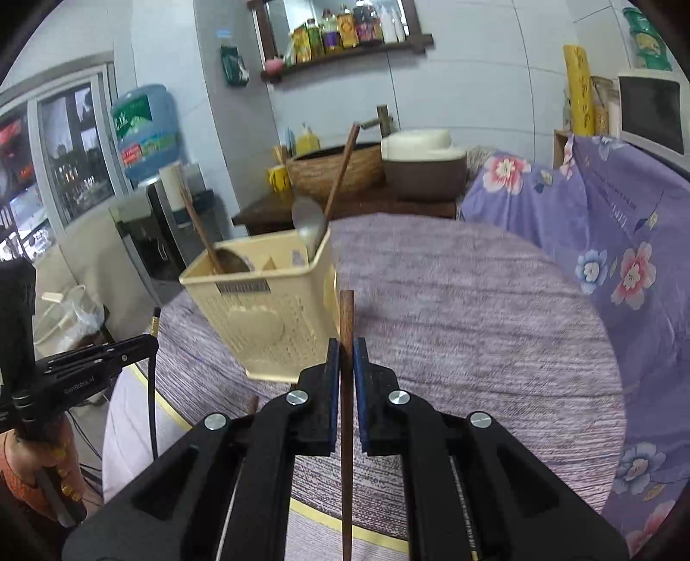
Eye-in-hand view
<question>At which pixel can you see a metal spoon, and how far away, in cm? Don't guess: give "None" if it isn't shown.</question>
<answer>(308, 225), 22.9 centimeters</answer>
<question>distance from the cream perforated utensil holder at (268, 311) to the spot at pixel (352, 214) in cm? Don't guess: give "None" if it isn't shown.</question>
<answer>approx. 59.9 centimeters</answer>
<question>Give me the range from the camera to the spot at pixel (483, 98). Give it in cm.</question>
<answer>approx. 77.7 centimeters</answer>
